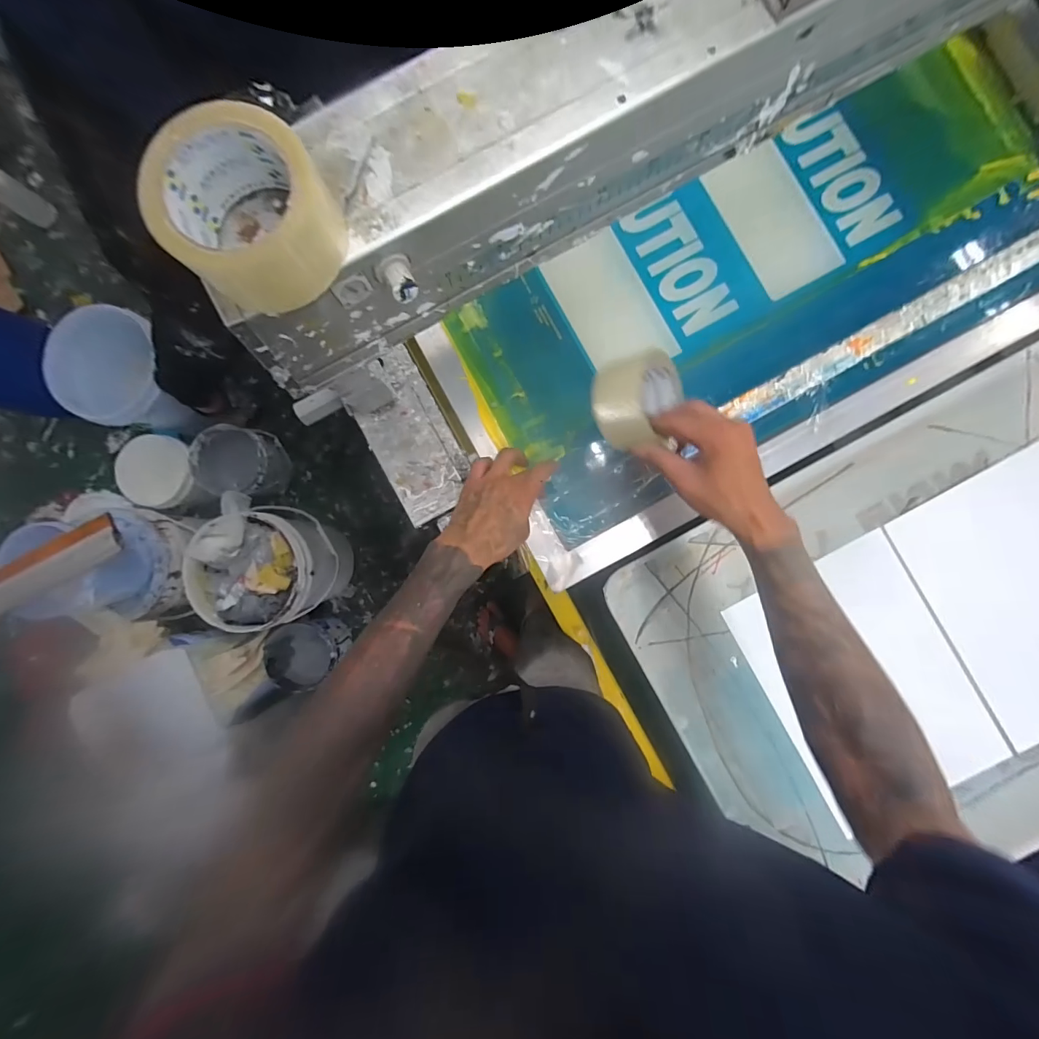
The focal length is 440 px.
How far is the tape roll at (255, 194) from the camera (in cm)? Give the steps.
Opposite edges: (157, 131), (336, 278)
Physical size ≈ 14.9 cm
Size in pixels = √((336 − 157)² + (278 − 131)²) = 232 px
Distance = focal length × physical size / size in pixels = 440 × 14.9 / 232 = 28.3 cm
